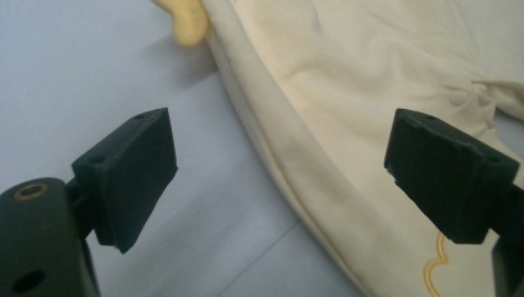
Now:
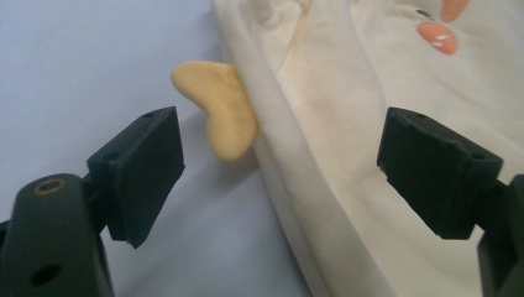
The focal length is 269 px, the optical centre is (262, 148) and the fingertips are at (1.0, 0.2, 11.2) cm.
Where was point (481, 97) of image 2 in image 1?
[406, 24]
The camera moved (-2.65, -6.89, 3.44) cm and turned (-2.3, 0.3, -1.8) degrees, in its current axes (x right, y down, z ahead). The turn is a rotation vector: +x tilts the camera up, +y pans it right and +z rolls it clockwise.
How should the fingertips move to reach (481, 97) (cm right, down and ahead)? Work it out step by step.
In image 1: (406, 24)
Lens distortion: small
Without the rotation = (406, 24) rotated by (2.3, -0.3, 1.8) degrees = (411, 16)
Parallax in y = 16 - 97 = -81 px
Pixels from centre = 16 - 148 = -132 px
Depth = (focal length × move down - pixels from centre × move ahead) / parallax = (269 × (-6.89) - (-132) × 3.44) / (-81) = (-1853.41 - (-454.08)) / (-81) = -1399.33 / (-81) = 17.3 cm
Right of the camera ≈ 14.3 cm
Down from the camera ≈ -3.4 cm
Offset = (right, down, depth) - fingertips = (14.3, -3.4, 17.3) - (1.0, 0.2, 11.2) = (13.3, -3.6, 6.1) cm
Is that point where the fingertips would close? no
